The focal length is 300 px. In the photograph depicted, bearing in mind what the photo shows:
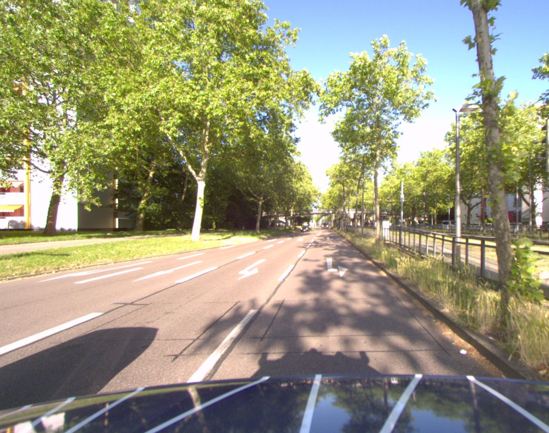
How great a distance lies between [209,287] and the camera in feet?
28.3

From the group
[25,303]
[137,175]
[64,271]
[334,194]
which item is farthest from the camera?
[334,194]

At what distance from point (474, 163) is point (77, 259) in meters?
33.5

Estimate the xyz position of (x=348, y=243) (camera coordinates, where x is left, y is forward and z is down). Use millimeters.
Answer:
(-6032, 22965, 2121)

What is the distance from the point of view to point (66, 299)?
8.19m

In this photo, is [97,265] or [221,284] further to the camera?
[97,265]

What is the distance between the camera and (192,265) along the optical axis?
13804 millimetres

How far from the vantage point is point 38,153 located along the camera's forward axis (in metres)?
21.0

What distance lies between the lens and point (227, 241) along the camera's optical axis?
2813cm

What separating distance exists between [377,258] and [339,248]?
8.21 meters

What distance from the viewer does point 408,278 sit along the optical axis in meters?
6.29

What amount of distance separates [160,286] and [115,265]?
20.2 ft

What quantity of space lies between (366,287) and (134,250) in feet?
46.8

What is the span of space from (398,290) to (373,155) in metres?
15.3

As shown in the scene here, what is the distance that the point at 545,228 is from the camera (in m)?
16.8

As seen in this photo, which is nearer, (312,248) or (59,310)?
(59,310)

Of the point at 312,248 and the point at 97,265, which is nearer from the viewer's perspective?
the point at 97,265

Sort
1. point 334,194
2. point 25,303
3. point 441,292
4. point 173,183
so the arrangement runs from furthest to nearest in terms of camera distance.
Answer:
point 334,194
point 173,183
point 25,303
point 441,292

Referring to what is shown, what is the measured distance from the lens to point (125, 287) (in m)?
9.34

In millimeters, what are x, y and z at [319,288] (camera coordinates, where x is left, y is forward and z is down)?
(-1223, 7628, 1892)

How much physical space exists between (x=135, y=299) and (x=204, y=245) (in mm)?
14222

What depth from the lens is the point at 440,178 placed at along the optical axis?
3711cm

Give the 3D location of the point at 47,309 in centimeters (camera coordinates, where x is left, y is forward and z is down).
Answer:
(485, 723, 205)
